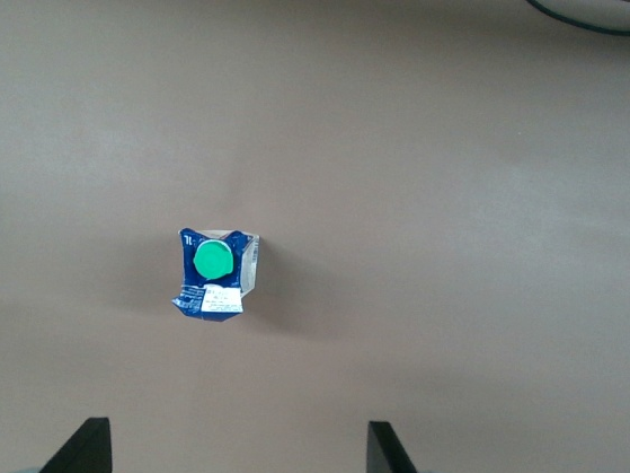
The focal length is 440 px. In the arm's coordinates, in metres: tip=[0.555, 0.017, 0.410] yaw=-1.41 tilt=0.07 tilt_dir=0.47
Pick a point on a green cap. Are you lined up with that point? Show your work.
Green cap: pixel (213, 259)
Going straight down, the gripper lands at: (267, 301)
Gap right in the picture ≈ -0.042 m
Gap up in the picture ≈ 0.060 m
Picture right, in the arm's axes = (cos(yaw), sin(yaw)) = (cos(-1.41), sin(-1.41)) = (0.160, -0.987)
Picture up, in the arm's axes = (-sin(yaw), cos(yaw)) = (0.987, 0.160)
Move = gap right × picture right + gap up × picture up = -0.042 × (0.160, -0.987) + 0.060 × (0.987, 0.160) = (0.052, 0.051) m
New position = tip + move = (0.555, 0.017) + (0.052, 0.051) = (0.607, 0.068) m
Distance to move = √(0.052² + 0.051²) = 0.073 m
Lined up (within 0.02 m)? 0.073 ≥ 0.02, so no
